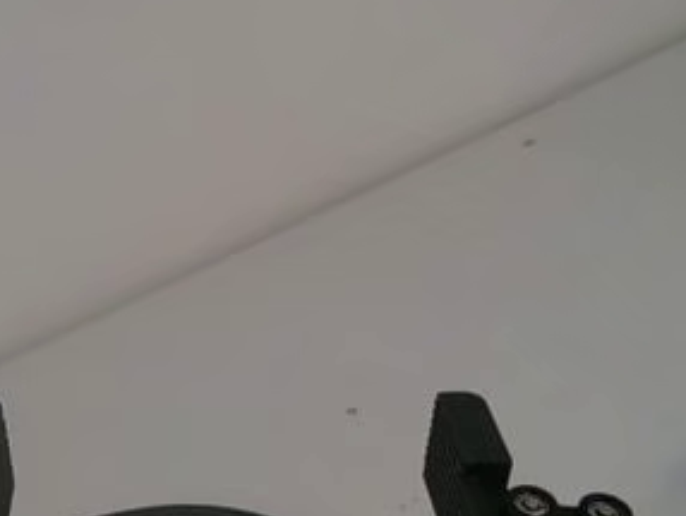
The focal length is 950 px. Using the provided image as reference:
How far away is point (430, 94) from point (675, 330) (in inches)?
10.05

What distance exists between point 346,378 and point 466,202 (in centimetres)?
17.6

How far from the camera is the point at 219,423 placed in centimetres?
40.3

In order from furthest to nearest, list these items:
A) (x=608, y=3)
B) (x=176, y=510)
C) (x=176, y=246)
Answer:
(x=608, y=3), (x=176, y=246), (x=176, y=510)

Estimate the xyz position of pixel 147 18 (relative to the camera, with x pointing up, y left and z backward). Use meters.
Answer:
(0.120, 0.098, -0.478)

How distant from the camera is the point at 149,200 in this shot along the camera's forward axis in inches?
19.74

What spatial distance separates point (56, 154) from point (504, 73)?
0.325m

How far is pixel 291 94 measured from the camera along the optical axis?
55.2 cm

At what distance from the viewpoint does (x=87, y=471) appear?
380mm

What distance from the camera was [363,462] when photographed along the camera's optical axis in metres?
0.370

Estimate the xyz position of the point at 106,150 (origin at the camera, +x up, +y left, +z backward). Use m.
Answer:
(0.055, 0.120, -0.476)

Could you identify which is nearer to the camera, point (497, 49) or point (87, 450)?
point (87, 450)

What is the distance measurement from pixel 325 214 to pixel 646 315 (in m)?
0.207

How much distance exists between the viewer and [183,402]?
1.380 feet

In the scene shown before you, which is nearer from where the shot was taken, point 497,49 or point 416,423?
point 416,423

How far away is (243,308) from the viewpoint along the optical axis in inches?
19.12

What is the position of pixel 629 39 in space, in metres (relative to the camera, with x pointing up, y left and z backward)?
(0.153, -0.200, -0.727)

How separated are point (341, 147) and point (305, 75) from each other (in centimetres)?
5.4

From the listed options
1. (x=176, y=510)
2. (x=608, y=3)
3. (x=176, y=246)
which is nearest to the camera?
(x=176, y=510)

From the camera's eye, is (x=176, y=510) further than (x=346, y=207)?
No

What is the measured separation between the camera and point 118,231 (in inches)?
19.38

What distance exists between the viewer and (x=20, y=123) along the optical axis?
440 mm

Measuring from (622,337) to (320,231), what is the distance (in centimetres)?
19.4
